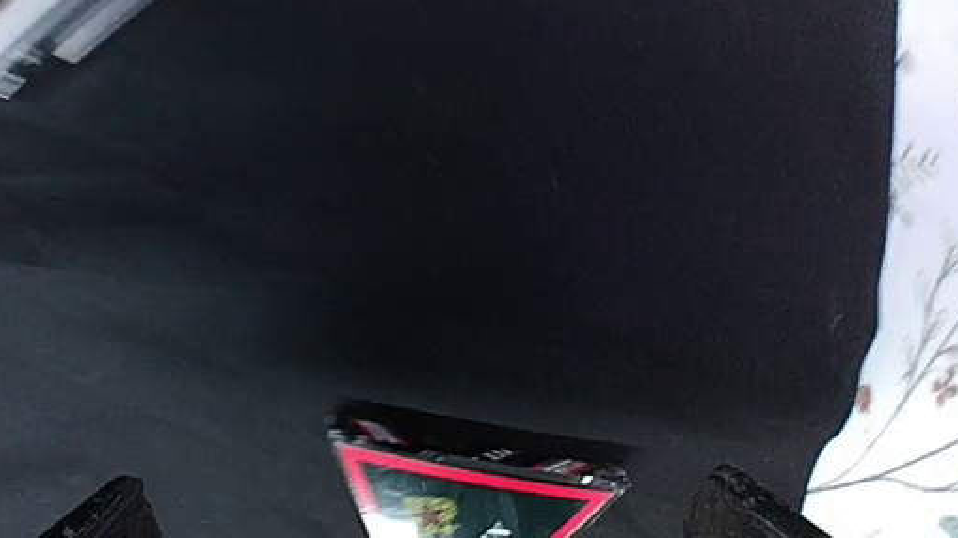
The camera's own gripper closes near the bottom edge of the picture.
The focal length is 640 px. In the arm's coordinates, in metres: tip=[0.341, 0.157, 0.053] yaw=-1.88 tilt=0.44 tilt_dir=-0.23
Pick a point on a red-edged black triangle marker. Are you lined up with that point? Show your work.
Red-edged black triangle marker: at (460, 529)
Going straight down, the gripper lands at: (430, 425)
Offset right in the picture ≈ 0.006 m
Offset up in the picture ≈ -0.023 m
Picture right, in the arm's axes = (cos(yaw), sin(yaw)) = (cos(-1.88), sin(-1.88)) = (-0.304, -0.953)
Picture up, in the arm's axes = (-sin(yaw), cos(yaw)) = (0.953, -0.304)
Move = offset right × picture right + offset up × picture up = 0.006 × (-0.304, -0.953) + (-0.023) × (0.953, -0.304) = (-0.024, 0.001) m
Target = tip + move = (0.341, 0.157) + (-0.024, 0.001) = (0.317, 0.158) m
Distance to move = √((-0.024)² + 0.001²) = 0.024 m
Lined up (within 0.02 m)? 0.024 ≥ 0.02, so no
